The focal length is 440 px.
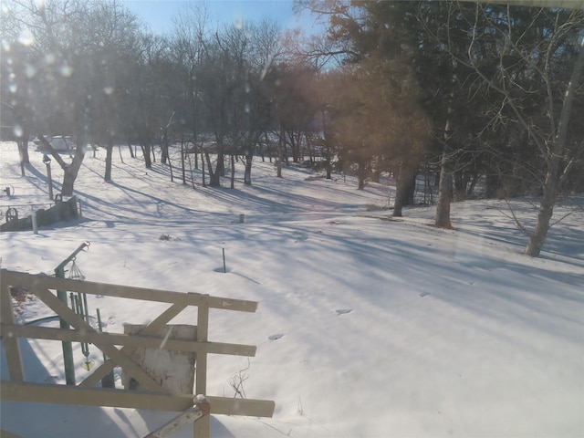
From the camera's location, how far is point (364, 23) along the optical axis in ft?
39.7

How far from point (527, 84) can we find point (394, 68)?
301 centimetres

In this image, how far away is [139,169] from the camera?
1357 inches

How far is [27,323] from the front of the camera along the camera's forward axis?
4.56m

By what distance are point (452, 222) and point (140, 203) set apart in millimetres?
16114

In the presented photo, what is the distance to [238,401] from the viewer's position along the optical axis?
2.85 meters

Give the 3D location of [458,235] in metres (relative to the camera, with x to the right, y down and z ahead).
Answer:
(3.92, 0.40, 10.32)

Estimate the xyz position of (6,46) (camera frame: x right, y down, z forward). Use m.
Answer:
(-10.82, -6.53, 16.64)

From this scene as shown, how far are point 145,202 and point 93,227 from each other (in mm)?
9783

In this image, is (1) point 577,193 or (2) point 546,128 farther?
(1) point 577,193

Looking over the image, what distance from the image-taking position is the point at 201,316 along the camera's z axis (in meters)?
2.79

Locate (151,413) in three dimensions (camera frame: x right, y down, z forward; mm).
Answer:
(-960, 1336, 3006)

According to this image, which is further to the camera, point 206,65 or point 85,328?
point 206,65

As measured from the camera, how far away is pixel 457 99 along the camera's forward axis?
1052cm

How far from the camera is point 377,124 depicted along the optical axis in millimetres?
11984

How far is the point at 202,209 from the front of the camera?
864 inches

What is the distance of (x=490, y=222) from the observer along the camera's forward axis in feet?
41.5

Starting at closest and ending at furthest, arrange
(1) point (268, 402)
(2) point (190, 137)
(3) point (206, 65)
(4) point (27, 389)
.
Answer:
(4) point (27, 389)
(1) point (268, 402)
(3) point (206, 65)
(2) point (190, 137)

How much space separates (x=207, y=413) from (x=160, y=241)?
718cm

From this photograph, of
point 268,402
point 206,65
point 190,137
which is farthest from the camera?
point 190,137

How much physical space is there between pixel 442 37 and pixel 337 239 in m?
5.31

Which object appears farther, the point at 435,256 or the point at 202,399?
the point at 435,256

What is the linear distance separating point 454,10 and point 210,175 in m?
20.7
